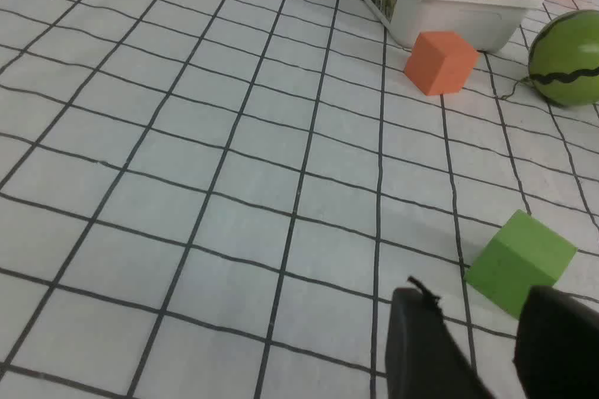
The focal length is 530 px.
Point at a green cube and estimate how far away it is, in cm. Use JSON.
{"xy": [519, 263], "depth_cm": 26.0}
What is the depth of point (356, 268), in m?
0.276
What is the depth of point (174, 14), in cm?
42.6
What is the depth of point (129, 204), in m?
0.272
